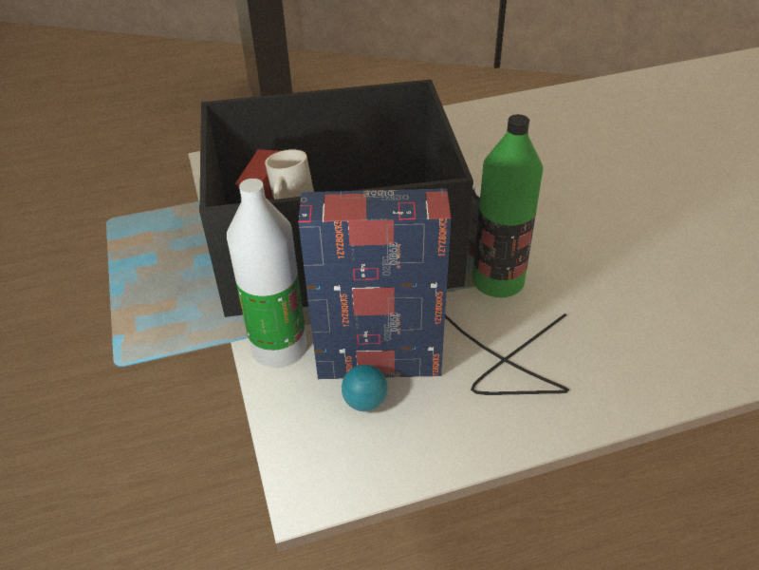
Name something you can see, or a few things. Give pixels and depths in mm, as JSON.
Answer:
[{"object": "ball", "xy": [364, 388], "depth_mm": 1044}]

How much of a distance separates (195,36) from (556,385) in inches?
123.54

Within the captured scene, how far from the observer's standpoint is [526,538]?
5.968 ft

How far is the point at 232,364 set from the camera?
222.4cm

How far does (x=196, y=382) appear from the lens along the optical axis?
7.147ft

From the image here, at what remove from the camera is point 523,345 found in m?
1.165

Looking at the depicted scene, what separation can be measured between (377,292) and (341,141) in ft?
1.513

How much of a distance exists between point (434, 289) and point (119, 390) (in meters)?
1.453

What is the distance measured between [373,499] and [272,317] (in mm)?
287

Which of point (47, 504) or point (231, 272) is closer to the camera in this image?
point (231, 272)

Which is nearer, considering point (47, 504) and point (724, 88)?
point (724, 88)

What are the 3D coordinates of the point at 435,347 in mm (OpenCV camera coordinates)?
(80, 90, 1084)

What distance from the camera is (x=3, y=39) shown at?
3742 millimetres

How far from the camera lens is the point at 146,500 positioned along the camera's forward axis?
1911mm

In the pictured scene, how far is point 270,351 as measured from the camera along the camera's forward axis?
112.0cm

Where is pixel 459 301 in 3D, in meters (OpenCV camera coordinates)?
(0.132, 0.027, 1.242)

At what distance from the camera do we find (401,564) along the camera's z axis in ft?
5.832
